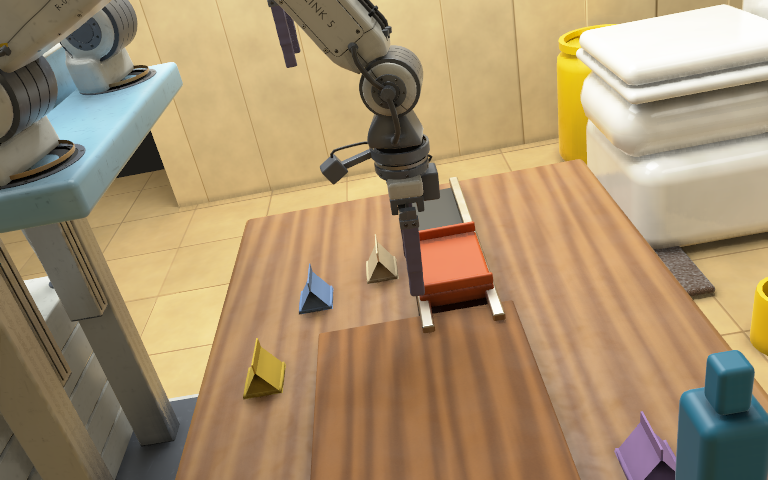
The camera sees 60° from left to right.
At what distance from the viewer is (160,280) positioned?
8.553ft

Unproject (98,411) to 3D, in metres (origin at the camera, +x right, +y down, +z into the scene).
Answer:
(-0.600, 0.361, 1.413)

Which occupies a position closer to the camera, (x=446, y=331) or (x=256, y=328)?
(x=446, y=331)

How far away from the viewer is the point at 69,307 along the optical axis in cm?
126.7

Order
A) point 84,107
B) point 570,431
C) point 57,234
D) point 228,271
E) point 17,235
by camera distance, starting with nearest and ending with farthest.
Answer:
point 570,431 → point 84,107 → point 57,234 → point 228,271 → point 17,235

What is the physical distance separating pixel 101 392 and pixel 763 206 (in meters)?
1.93

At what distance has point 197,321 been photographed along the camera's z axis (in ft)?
7.59

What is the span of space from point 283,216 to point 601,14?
2.14 metres

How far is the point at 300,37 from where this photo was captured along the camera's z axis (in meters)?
2.82

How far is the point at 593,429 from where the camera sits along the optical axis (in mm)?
690

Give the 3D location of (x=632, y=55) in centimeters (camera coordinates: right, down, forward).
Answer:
(72.7, -54.0, 196.6)

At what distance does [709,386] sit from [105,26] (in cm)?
100.4

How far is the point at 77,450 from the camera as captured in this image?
1107 mm

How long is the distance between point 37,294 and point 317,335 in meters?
0.77

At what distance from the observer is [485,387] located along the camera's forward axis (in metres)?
0.75

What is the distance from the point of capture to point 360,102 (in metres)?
2.97

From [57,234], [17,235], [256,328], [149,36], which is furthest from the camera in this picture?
[17,235]

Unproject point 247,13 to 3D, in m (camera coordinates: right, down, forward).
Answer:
(-0.561, -0.932, 2.763)

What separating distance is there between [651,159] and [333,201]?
1.38 metres

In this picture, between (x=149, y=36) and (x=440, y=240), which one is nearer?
(x=440, y=240)

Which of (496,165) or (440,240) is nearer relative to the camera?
(440,240)

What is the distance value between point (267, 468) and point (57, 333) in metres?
0.78

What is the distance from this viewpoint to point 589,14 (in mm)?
2833
